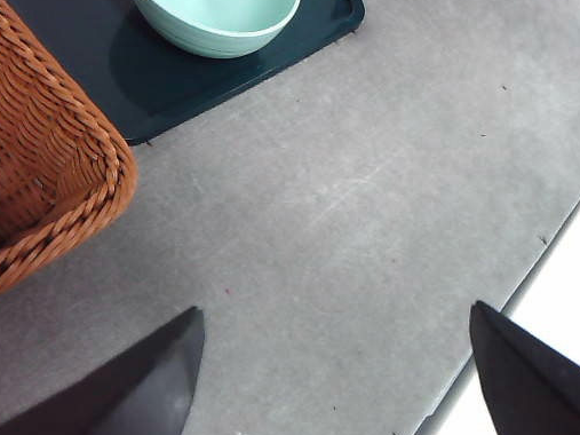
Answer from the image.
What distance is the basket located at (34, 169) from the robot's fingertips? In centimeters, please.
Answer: about 24.7 centimeters
